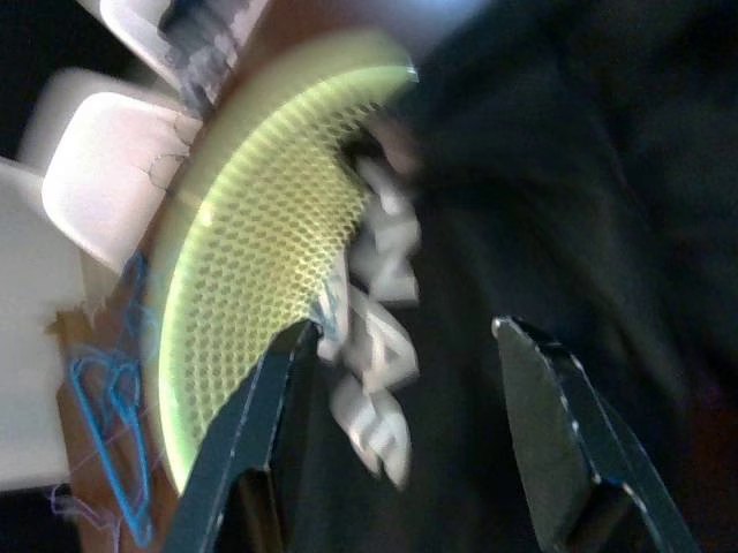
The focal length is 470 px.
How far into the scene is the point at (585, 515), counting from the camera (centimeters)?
The depth is 7.0 cm.
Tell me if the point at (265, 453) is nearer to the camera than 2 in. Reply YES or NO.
NO
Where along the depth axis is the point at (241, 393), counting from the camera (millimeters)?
The depth is 78 mm.
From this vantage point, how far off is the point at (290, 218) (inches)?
Around 10.8 in.
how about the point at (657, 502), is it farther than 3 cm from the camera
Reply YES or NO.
YES
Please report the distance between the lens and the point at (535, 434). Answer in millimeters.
Roughly 87 mm from the viewpoint.
